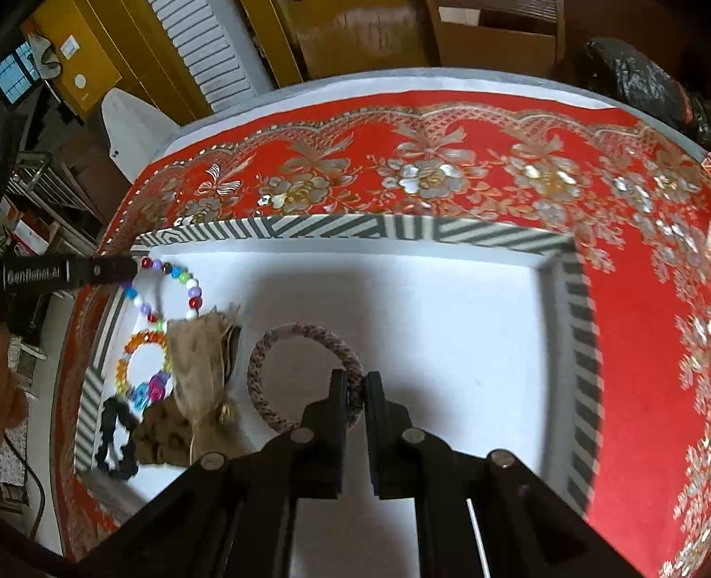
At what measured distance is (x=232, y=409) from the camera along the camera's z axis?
149 mm

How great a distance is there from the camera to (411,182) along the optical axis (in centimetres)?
21.1

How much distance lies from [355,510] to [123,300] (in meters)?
0.244

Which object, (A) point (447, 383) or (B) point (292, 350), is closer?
(A) point (447, 383)

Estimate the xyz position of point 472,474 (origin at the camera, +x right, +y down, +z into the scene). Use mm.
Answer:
(31, 47, 58)

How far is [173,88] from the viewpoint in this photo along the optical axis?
2.175 feet

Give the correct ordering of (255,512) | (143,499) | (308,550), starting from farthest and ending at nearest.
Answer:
(143,499)
(308,550)
(255,512)

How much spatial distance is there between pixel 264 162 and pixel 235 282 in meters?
0.146

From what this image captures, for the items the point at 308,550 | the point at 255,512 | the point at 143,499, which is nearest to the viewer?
the point at 255,512

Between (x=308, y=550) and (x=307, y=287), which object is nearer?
(x=308, y=550)

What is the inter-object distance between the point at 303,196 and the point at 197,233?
0.091 metres

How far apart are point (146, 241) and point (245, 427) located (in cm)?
19.2

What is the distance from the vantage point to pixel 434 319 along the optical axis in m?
0.156

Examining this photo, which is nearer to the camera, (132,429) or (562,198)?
(132,429)

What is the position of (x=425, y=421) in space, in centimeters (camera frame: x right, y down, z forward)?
(3.6, 6.7, 13.2)

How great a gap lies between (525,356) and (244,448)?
0.168m

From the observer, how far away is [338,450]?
0.068m

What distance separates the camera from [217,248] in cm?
20.8

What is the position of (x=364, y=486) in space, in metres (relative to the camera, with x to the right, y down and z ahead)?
(0.005, 0.101, 0.122)

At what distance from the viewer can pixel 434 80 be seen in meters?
0.296

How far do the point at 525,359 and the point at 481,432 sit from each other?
0.046 meters

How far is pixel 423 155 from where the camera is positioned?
0.224 meters

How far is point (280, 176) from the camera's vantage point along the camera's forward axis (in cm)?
24.8
